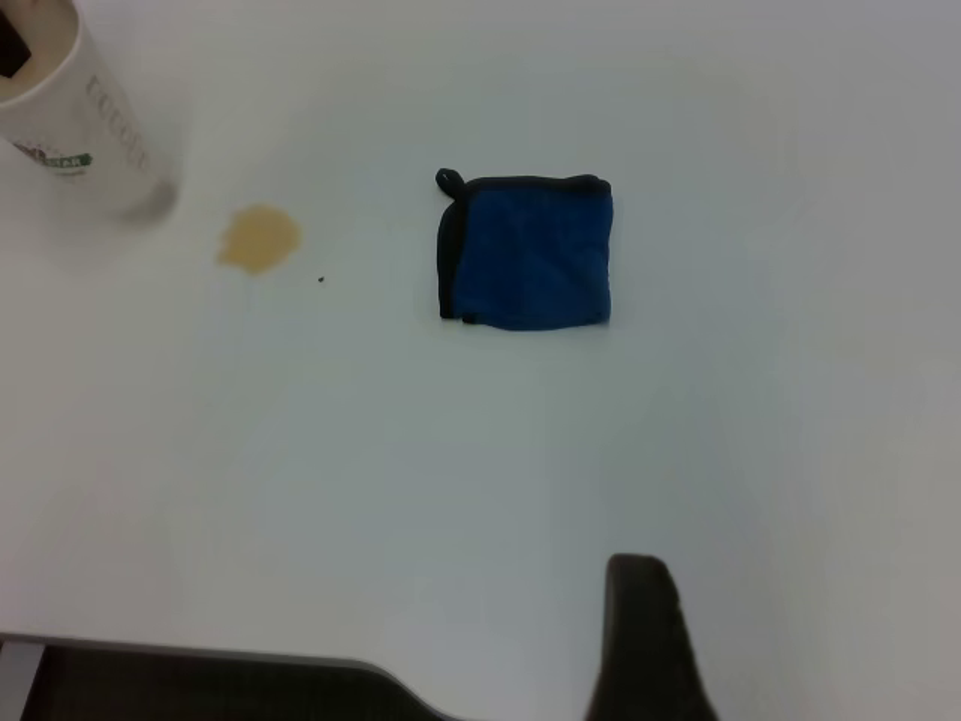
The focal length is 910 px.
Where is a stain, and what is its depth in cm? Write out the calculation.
Location: (262, 236)
Edge pixels: (228, 228), (292, 251)
Size in the image = √((292 - 228)² + (251 - 228)²) = 68 px
True size ≈ 4.8 cm
Depth = focal length × true size / size in the image = 910 × 4.8 / 68 = 64.2 cm
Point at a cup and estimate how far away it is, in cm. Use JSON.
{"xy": [68, 119], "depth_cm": 51.4}
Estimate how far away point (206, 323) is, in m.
0.574
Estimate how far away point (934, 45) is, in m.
0.672
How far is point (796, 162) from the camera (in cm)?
62.1
